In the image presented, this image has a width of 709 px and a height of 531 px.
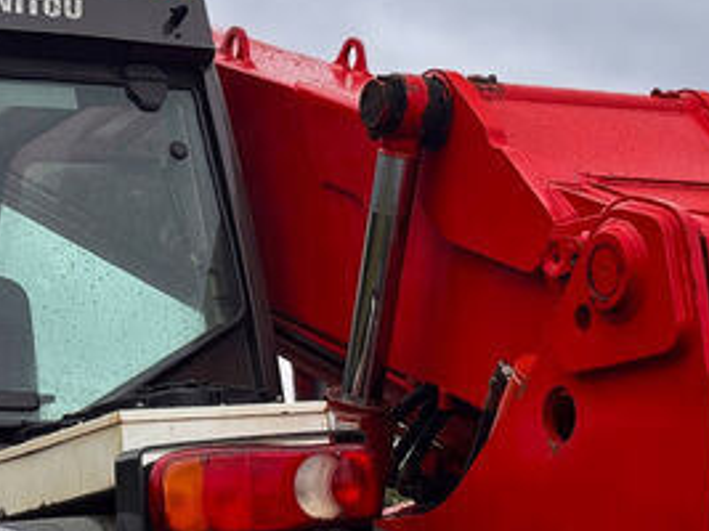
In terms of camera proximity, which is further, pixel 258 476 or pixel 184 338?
pixel 184 338

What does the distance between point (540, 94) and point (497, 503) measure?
0.85 metres

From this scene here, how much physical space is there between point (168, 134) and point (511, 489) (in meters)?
1.48

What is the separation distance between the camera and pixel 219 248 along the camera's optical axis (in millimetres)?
4729

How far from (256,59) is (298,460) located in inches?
67.9

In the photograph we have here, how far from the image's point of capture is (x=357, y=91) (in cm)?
469

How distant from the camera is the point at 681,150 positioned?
426cm

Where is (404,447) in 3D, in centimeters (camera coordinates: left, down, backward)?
(-9, 34, -417)

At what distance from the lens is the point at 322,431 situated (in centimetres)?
373

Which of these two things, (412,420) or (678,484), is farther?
(412,420)

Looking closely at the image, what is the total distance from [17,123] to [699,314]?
1.86 m

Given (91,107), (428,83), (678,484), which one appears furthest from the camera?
(91,107)

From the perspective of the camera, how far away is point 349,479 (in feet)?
11.8

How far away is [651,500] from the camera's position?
11.0ft

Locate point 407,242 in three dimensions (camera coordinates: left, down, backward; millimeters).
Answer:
(-98, -42, -4145)

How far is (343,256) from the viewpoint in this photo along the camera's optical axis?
4.60 metres

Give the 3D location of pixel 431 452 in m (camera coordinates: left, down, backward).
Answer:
(-0.14, 0.35, -4.18)

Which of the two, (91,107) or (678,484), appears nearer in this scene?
(678,484)

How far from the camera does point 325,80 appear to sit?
4.85 meters

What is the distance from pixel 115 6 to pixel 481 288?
4.08ft

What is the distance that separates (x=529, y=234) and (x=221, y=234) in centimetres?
110

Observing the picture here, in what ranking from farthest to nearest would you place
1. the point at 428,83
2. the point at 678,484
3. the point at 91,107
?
the point at 91,107 > the point at 428,83 > the point at 678,484

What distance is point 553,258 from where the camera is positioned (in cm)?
368
